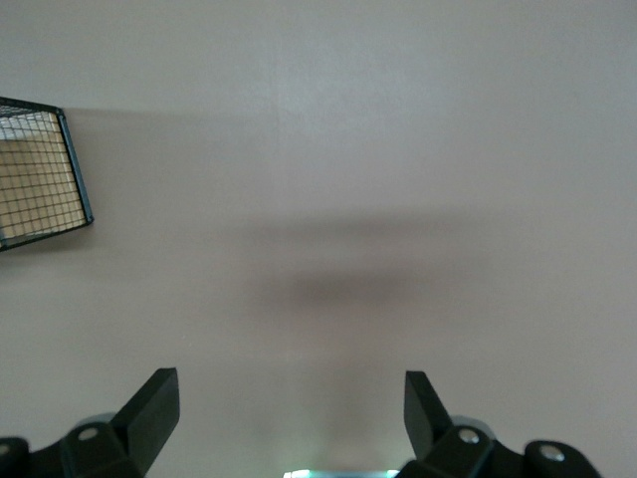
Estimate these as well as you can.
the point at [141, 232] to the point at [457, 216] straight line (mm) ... 434
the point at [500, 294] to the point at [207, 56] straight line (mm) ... 501
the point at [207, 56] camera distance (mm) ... 481
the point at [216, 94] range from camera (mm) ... 491
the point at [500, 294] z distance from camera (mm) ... 535
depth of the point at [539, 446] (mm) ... 99
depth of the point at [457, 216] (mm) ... 513
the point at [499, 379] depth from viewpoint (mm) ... 565
